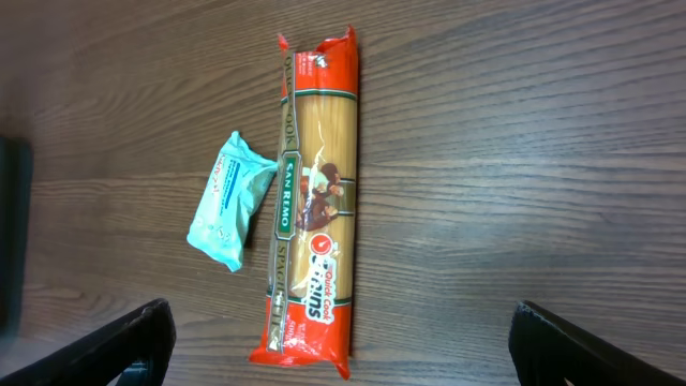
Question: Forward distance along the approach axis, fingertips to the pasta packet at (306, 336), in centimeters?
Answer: It's 14.5 centimeters.

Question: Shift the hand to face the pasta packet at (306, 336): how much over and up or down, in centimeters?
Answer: Approximately 3.0 centimeters to the left and 16.3 centimeters down.

